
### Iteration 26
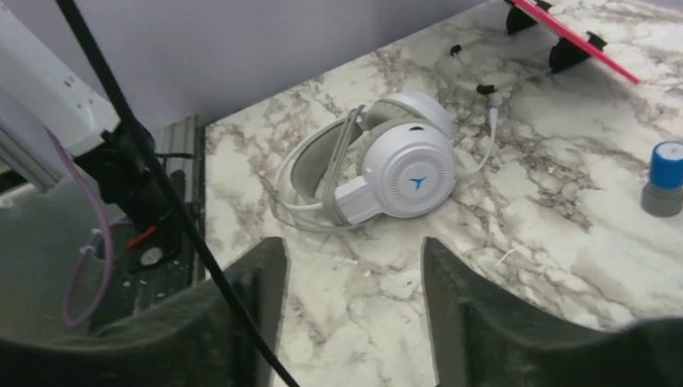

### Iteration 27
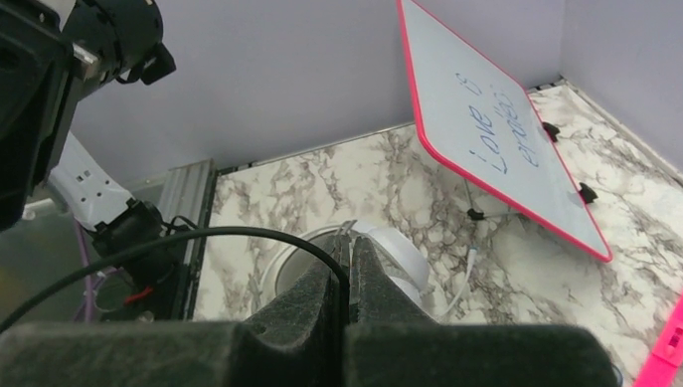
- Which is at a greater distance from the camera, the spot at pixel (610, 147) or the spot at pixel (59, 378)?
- The more distant is the spot at pixel (610, 147).
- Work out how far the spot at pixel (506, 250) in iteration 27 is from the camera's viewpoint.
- The depth is 56.3cm.
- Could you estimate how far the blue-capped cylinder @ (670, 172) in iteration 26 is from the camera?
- Roughly 33.0cm from the viewpoint.
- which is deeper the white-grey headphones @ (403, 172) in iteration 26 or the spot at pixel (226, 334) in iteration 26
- That would be the white-grey headphones @ (403, 172) in iteration 26.
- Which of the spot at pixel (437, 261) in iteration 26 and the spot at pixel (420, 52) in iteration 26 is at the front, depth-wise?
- The spot at pixel (437, 261) in iteration 26 is closest.
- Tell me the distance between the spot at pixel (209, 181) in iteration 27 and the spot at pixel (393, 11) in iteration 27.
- About 47.2cm.
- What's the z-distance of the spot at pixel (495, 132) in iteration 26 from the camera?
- Roughly 52.0cm from the viewpoint.
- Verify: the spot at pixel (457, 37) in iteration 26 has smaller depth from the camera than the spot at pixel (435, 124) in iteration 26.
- No.
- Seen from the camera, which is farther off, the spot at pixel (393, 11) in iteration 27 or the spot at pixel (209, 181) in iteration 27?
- I think the spot at pixel (209, 181) in iteration 27.
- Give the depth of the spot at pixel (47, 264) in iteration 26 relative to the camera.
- 65.2cm from the camera.
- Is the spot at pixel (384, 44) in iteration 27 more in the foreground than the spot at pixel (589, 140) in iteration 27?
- No.
